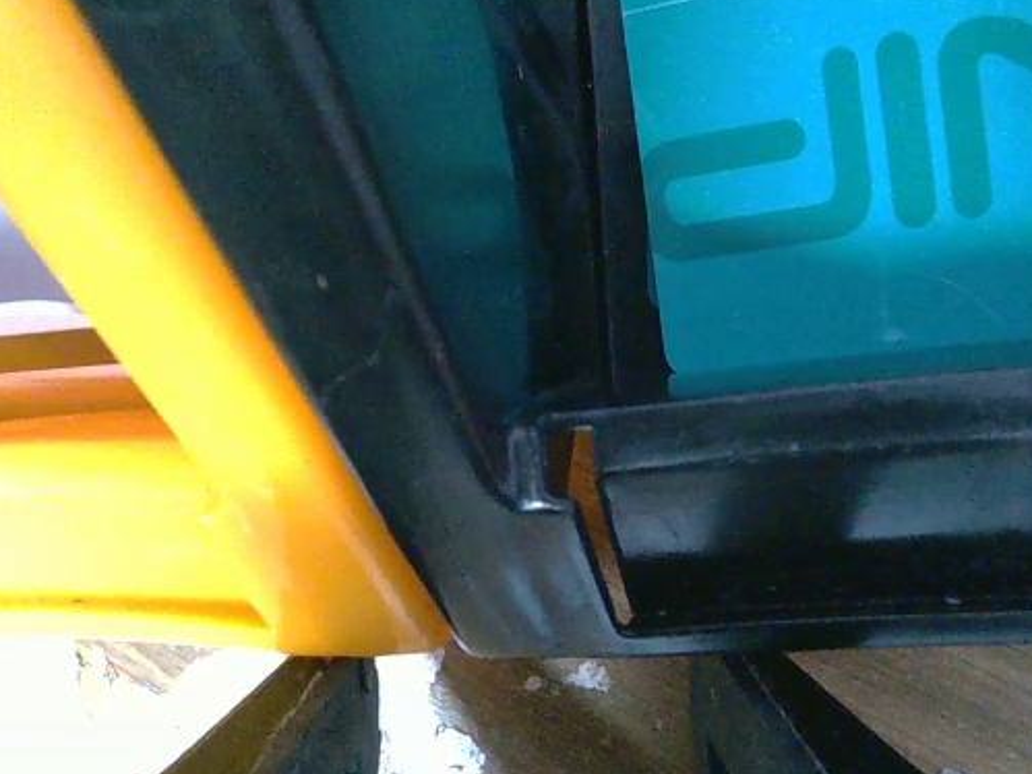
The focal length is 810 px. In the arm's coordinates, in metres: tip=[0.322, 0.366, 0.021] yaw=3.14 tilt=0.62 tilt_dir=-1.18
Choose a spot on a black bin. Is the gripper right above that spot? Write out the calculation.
Black bin: at (859, 508)
Going straight down, the gripper lands at: (551, 650)
Error right in the image: about 0.034 m
Error up in the image: about 0.020 m
Image right, in the arm's axes = (cos(yaw), sin(yaw)) = (cos(3.14), sin(3.14)) = (-1.000, 0.002)
Image up, in the arm's axes = (-sin(yaw), cos(yaw)) = (-0.002, -1.000)
Move = error right * image right + error up * image up = 0.034 * (-1.000, 0.002) + 0.020 * (-0.002, -1.000) = (-0.034, -0.020) m
New position = tip + move = (0.322, 0.366) + (-0.034, -0.020) = (0.288, 0.346) m
Distance to move = sqrt((-0.034)^2 + (-0.020)^2) = 0.039 m
Lined up (within 0.02 m)? 0.039 >= 0.02, so no
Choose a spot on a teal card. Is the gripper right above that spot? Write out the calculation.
Teal card: at (902, 156)
Going straight down, the gripper lands at: (551, 650)
Error right in the image: about 0.043 m
Error up in the image: about 0.055 m
Image right, in the arm's axes = (cos(yaw), sin(yaw)) = (cos(3.14), sin(3.14)) = (-1.000, 0.002)
Image up, in the arm's axes = (-sin(yaw), cos(yaw)) = (-0.002, -1.000)
Move = error right * image right + error up * image up = 0.043 * (-1.000, 0.002) + 0.055 * (-0.002, -1.000) = (-0.043, -0.055) m
New position = tip + move = (0.322, 0.366) + (-0.043, -0.055) = (0.279, 0.311) m
Distance to move = sqrt((-0.043)^2 + (-0.055)^2) = 0.070 m
Lined up (within 0.02 m)? 0.070 >= 0.02, so no
